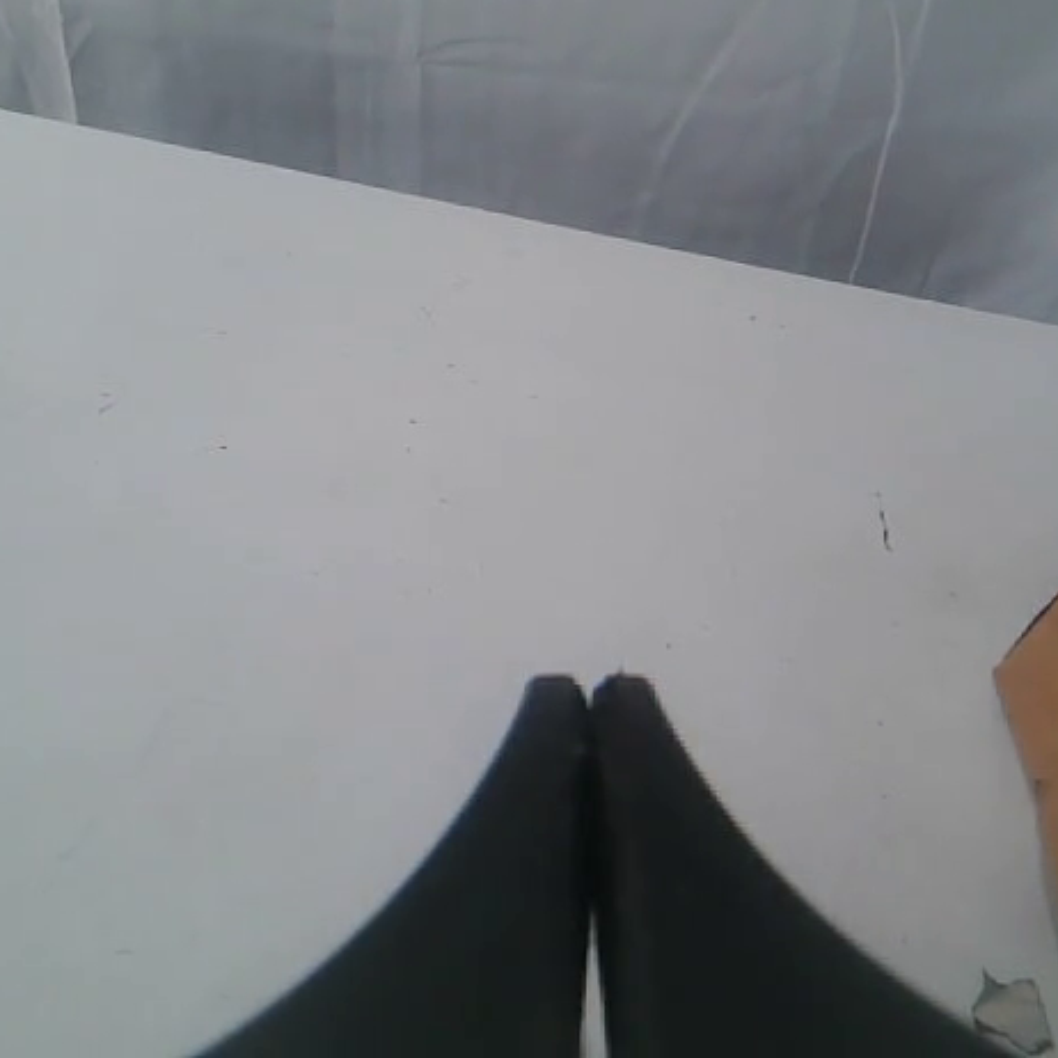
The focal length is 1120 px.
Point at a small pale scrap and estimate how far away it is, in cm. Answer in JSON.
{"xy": [1011, 1013], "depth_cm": 30.0}
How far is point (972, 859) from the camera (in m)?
0.341
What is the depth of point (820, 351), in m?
0.621
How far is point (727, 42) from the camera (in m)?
0.748
